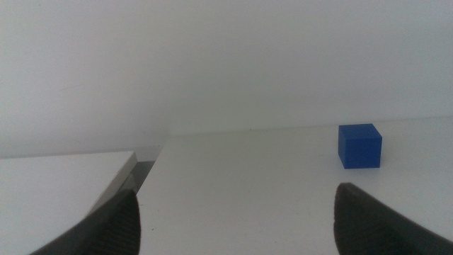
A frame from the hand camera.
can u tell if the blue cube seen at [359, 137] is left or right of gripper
right
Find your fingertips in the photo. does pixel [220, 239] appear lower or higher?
lower
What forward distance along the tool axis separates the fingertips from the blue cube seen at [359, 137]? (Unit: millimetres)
327
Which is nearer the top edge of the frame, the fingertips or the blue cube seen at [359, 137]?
the blue cube seen at [359, 137]
